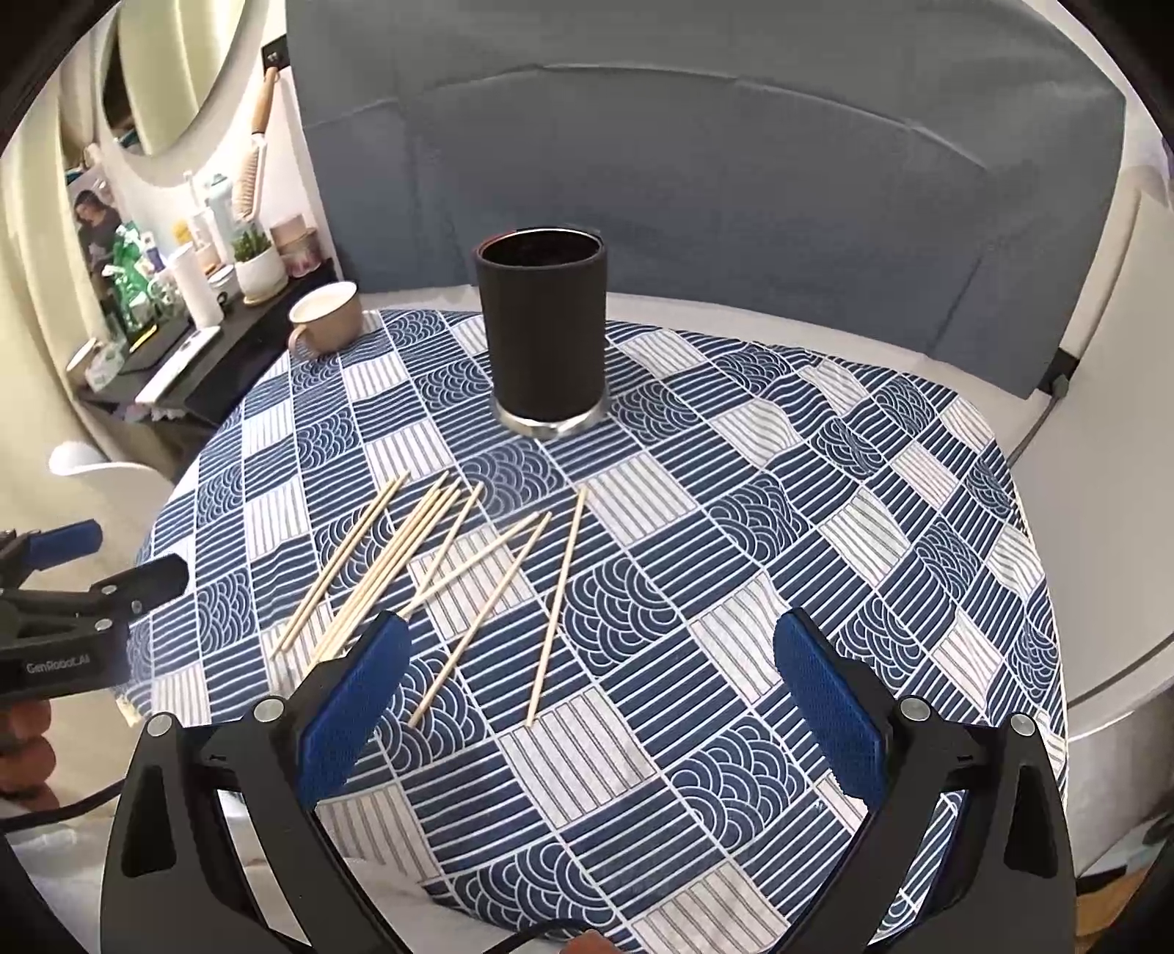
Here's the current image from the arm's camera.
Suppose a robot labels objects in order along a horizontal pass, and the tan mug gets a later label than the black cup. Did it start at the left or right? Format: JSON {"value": "right"}
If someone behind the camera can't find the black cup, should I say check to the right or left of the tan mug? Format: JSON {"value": "right"}
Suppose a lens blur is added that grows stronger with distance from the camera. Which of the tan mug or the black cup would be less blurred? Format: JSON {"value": "the black cup"}
